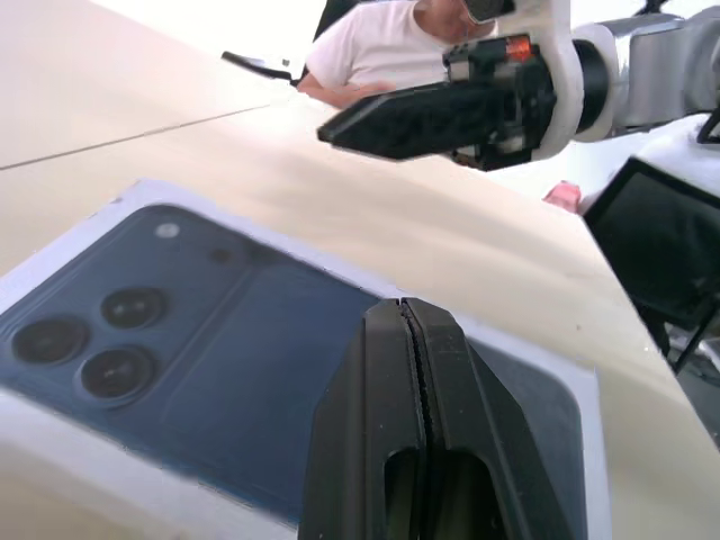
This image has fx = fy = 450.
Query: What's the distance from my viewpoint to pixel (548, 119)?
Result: About 0.220 meters.
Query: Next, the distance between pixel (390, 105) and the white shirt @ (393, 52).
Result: About 0.808 meters.
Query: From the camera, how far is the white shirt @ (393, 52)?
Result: About 0.911 meters.
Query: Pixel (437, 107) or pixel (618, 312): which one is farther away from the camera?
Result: Pixel (618, 312).
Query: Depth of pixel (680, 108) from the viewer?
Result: About 0.240 meters.
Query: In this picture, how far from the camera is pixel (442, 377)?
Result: About 0.067 meters.
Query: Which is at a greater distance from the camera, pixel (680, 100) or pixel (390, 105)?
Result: Pixel (680, 100).
